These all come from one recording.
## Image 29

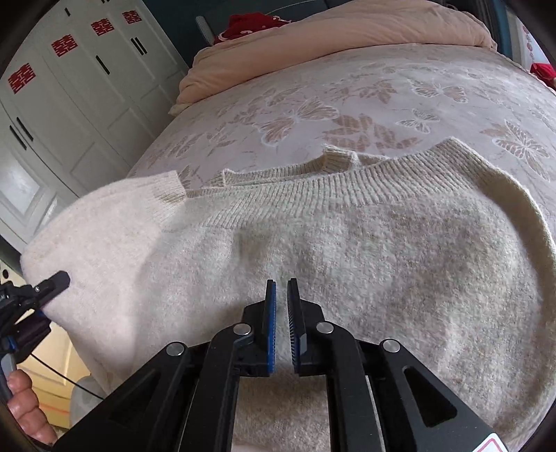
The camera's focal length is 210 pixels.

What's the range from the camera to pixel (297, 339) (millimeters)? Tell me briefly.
Around 75 millimeters.

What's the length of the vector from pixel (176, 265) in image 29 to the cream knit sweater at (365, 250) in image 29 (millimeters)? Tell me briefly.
158 millimeters or so.

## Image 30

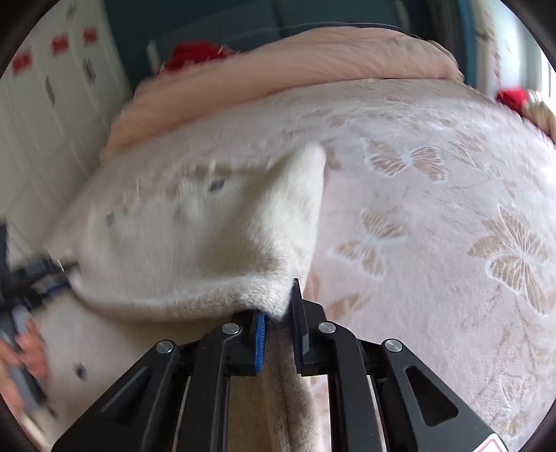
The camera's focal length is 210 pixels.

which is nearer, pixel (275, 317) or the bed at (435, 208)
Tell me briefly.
pixel (275, 317)

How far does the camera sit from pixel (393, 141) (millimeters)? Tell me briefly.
Somewhere near 264 millimeters.

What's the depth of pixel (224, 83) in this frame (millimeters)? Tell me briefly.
Roughly 562 millimeters.

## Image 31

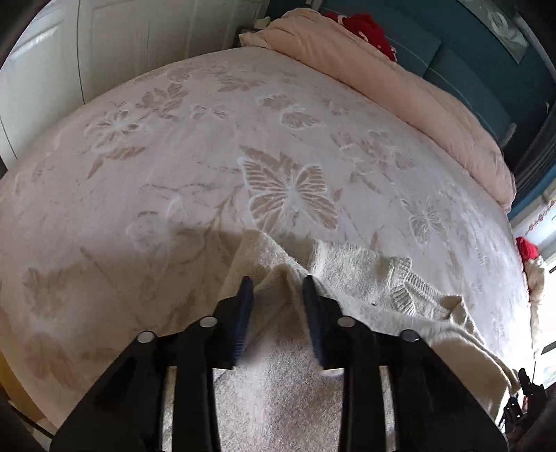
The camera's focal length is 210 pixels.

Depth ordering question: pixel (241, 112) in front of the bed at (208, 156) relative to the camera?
no

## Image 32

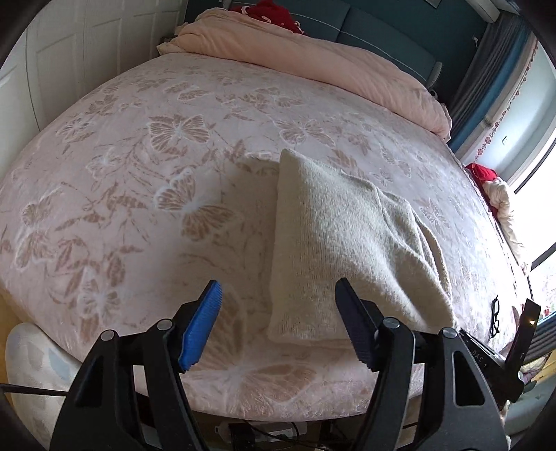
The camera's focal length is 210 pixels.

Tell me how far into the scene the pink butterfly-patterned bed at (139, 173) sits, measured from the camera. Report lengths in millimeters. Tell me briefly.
254 millimeters from the camera.

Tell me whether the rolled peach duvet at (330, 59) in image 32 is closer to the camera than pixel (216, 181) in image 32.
no

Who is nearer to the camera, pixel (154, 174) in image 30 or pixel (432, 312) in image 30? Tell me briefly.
Pixel (432, 312) in image 30 is closer to the camera.

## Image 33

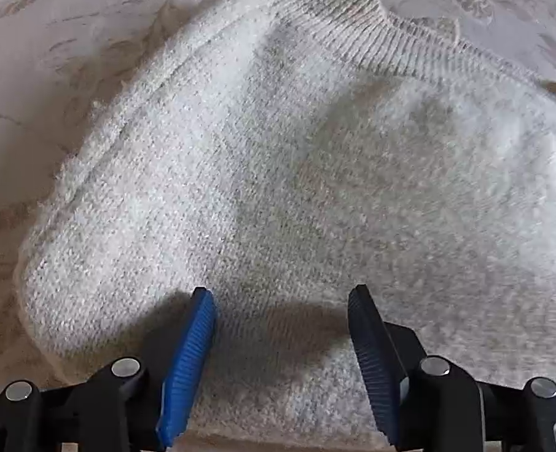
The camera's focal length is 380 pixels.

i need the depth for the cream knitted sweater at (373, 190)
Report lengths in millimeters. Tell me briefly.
Close to 146 millimeters.

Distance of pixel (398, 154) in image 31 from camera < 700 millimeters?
yes

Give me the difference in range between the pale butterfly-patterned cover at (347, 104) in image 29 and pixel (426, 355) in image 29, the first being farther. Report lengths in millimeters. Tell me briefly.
Around 229 millimeters deeper.

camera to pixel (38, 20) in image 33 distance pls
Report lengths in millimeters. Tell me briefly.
Estimated at 214 millimeters.

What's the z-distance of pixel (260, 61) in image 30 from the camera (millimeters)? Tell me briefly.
Around 554 millimeters.

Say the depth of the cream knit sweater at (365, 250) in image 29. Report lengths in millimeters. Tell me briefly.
Looks like 128 millimeters.

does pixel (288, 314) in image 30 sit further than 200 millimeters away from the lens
no

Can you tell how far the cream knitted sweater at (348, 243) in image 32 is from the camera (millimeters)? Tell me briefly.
About 196 millimeters from the camera.

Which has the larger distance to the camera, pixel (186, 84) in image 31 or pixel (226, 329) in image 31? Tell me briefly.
Pixel (186, 84) in image 31, I'd say.

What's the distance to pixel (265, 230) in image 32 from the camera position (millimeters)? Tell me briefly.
Pixel (265, 230) in image 32 sits about 264 millimeters away.

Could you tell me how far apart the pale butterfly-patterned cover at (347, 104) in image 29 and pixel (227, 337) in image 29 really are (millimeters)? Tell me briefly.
Looks like 369 millimeters.

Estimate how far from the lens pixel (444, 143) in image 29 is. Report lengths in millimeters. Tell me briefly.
Maybe 148 millimeters.

